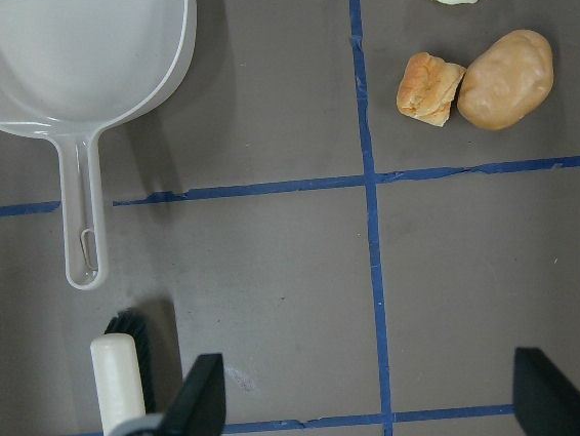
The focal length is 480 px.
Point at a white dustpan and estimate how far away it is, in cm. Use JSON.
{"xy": [98, 30], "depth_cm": 44.7}
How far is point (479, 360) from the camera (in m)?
0.47
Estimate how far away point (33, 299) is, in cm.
47.2
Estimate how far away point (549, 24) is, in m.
0.44
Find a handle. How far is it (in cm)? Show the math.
Pixel: (85, 243)
Edges: (74, 134), (86, 290)
Span in the image = sqrt((86 - 74)**2 + (290 - 134)**2) = 156 px
Physical span ~ 12.8 cm
Distance from the camera = focal length * physical span / span in the image = 480 * 12.8 / 156 = 39.4 cm
